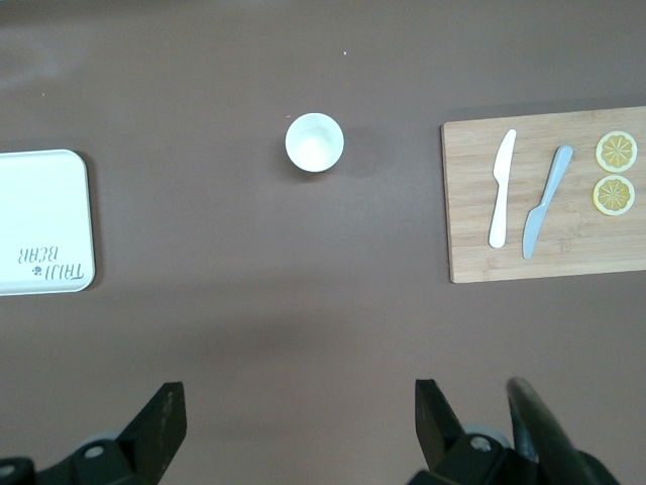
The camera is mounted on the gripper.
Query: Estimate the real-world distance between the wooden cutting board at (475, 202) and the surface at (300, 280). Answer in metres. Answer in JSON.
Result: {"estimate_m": 0.290}
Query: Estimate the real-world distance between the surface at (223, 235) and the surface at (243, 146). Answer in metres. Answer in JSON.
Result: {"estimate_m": 0.142}
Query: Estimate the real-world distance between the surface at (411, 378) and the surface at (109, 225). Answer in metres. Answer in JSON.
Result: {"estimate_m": 0.531}
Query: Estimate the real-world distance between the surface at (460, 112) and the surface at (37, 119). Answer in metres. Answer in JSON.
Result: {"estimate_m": 0.654}
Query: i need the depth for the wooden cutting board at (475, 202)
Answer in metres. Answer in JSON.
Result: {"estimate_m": 0.581}
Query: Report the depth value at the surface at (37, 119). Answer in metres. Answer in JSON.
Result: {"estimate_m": 0.605}
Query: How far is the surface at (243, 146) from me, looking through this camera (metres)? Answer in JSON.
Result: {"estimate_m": 0.599}
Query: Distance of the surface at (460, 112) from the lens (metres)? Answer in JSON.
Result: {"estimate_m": 0.586}
